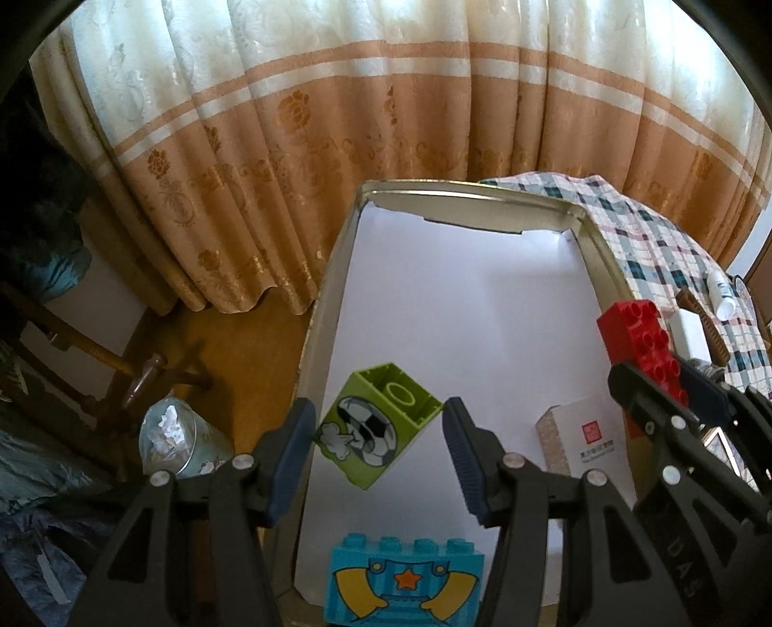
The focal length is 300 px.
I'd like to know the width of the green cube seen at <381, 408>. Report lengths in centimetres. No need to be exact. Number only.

3

